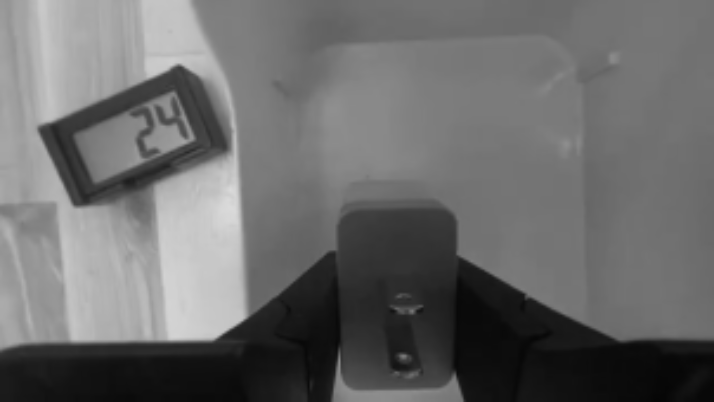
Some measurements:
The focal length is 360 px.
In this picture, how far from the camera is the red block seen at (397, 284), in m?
0.087 m.
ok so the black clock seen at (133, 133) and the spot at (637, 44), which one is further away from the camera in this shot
The black clock seen at (133, 133).
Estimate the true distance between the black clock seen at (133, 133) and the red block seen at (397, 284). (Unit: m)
0.127 m.
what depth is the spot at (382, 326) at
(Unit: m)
0.089 m.
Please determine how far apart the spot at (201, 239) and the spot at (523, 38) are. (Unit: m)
0.165 m.
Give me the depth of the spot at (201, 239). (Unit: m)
0.160 m.
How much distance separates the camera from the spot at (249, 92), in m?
0.109 m.
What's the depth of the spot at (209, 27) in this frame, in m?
0.084 m.
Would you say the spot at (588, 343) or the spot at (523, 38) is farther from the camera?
The spot at (523, 38).
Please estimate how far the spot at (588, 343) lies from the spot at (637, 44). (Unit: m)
0.115 m.
